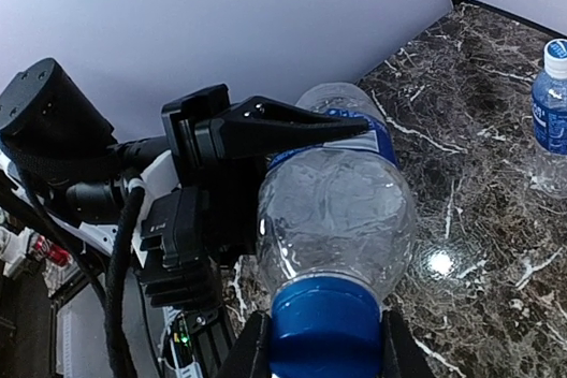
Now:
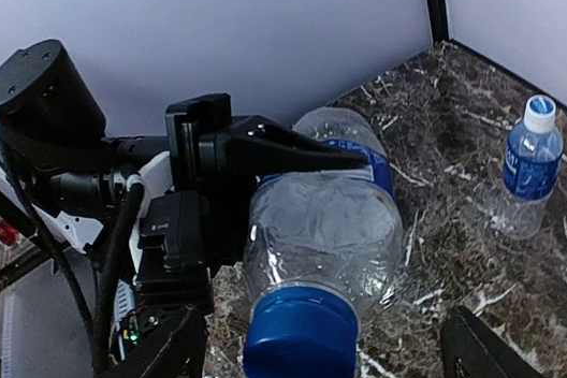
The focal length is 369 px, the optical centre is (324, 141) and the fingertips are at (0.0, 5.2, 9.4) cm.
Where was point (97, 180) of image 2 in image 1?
[109, 187]
